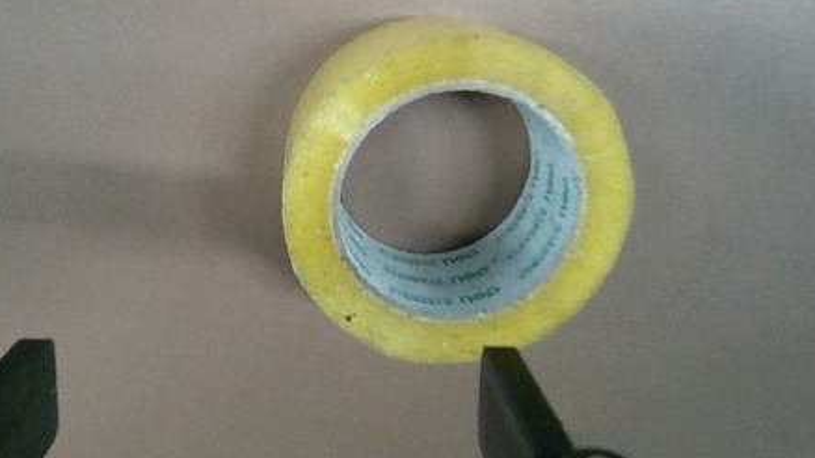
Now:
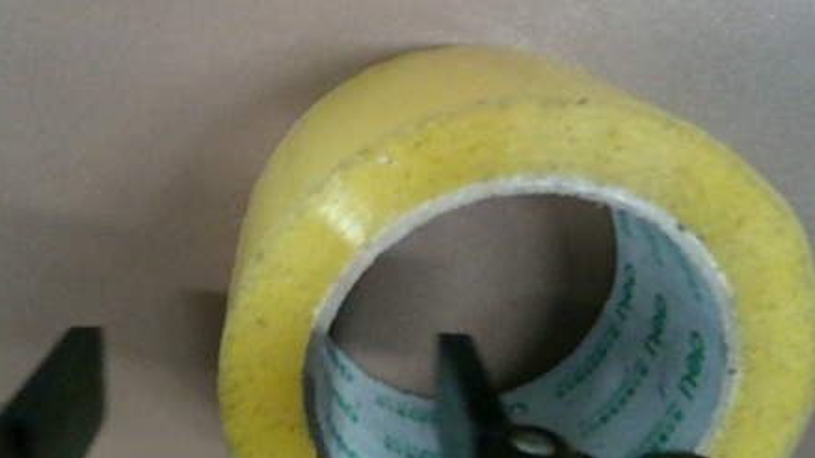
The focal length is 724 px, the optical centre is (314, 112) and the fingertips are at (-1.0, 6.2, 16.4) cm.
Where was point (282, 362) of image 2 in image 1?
[318, 198]
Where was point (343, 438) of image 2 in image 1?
[357, 256]
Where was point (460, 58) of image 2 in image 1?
[414, 21]
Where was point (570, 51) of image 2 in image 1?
[487, 15]
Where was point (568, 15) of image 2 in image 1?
out of view
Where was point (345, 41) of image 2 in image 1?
[345, 18]
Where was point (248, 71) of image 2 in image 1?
[286, 40]
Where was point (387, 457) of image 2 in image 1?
[386, 274]
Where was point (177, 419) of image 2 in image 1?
[240, 273]
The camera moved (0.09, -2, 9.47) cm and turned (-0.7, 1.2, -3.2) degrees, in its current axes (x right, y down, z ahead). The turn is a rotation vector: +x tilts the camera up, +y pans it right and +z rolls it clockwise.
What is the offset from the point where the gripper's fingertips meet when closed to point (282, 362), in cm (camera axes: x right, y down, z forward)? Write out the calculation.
Match in image 1: (318, 198)
Lens distortion: small
Corrected for the turn = (318, 198) rotated by (0.7, -1.2, 3.2) degrees = (298, 189)
Shift in y = 189 - 362 = -173 px
Pixels from centre = 189 - 112 = 77 px
Depth = (focal length × move down - pixels from centre × move ahead) / shift = (724 × (-2) - 77 × 9.47) / (-173) = (-1448 - 729.19) / (-173) = -2177.19 / (-173) = 12.6 cm
Right of the camera = (x - centre x) × depth / focal length = (282 - 314) × 12.6 / 724 = -0.6 cm
Down from the camera = (y - centre y) × depth / focal length = (362 - 112) × 12.6 / 724 = 4.4 cm
Offset = (right, down, depth) - fingertips = (-0.6, 4.4, 12.6) - (-1.0, 6.2, 16.4) = (0.4, -1.8, -3.8) cm
Would closing now pinch that exact spot? no
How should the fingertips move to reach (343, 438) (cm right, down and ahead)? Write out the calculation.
Match in image 1: (357, 256)
Lens distortion: small
Corrected for the turn = (357, 256) rotated by (0.7, -1.2, 3.2) degrees = (334, 248)
Shift in y = 248 - 438 = -190 px
Pixels from centre = 248 - 112 = 136 px
Depth = (focal length × move down - pixels from centre × move ahead) / shift = (724 × (-2) - 136 × 9.47) / (-190) = (-1448 - 1287.92) / (-190) = -2735.92 / (-190) = 14.4 cm
Right of the camera = (x - centre x) × depth / focal length = (343 - 314) × 14.4 / 724 = 0.6 cm
Down from the camera = (y - centre y) × depth / focal length = (438 - 112) × 14.4 / 724 = 6.5 cm
Offset = (right, down, depth) - fingertips = (0.6, 6.5, 14.4) - (-1.0, 6.2, 16.4) = (1.6, 0.3, -2.0) cm
Would closing now pinch that exact spot? yes
